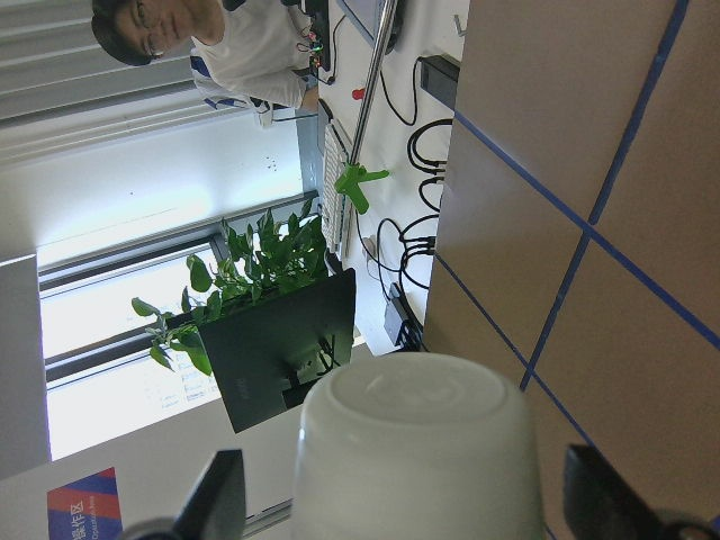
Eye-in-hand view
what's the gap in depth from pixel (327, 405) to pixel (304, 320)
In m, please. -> About 0.922 metres.
